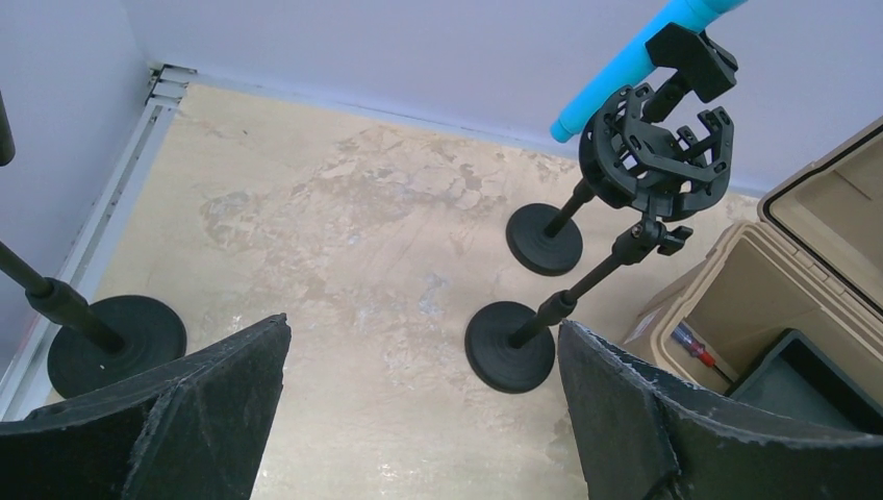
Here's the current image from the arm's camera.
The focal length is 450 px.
The stand at [562, 300] sits 28 centimeters from the gripper's fingertips.
